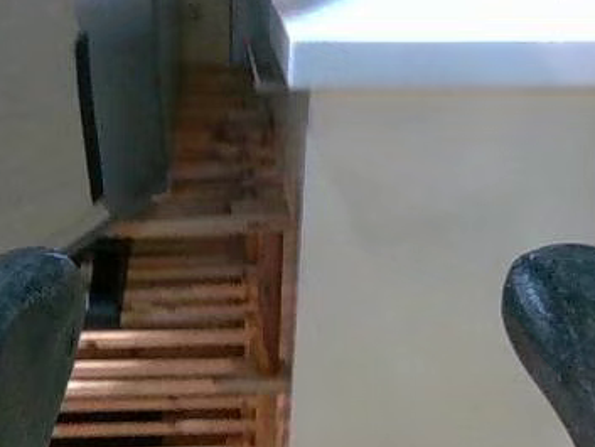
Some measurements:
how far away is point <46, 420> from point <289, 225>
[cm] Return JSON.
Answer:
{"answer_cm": 46.3}
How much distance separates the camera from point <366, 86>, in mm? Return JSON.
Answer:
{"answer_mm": 457}
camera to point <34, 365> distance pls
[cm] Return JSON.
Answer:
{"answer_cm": 8.0}
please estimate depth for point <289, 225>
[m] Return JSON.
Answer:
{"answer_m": 0.548}
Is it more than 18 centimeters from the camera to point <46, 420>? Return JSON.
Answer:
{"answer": false}
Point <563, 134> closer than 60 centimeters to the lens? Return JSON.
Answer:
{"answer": true}
